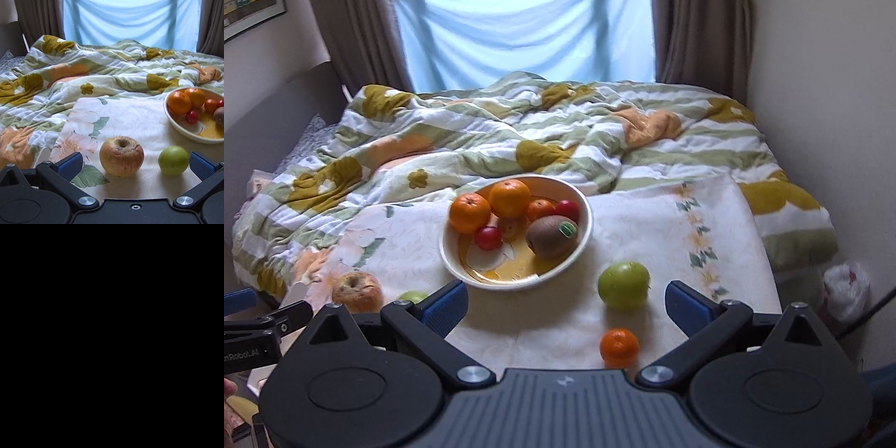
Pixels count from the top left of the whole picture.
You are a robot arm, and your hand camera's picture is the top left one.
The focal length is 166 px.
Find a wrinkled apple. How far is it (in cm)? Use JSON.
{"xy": [121, 156], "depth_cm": 23.4}
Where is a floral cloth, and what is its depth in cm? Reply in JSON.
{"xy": [131, 120], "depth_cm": 37.8}
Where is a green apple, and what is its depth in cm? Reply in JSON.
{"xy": [173, 161], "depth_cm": 24.8}
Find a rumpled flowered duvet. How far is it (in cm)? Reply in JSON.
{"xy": [47, 84], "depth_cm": 83.5}
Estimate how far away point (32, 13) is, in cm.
105.8
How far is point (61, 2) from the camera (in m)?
1.066
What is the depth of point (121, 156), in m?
0.234
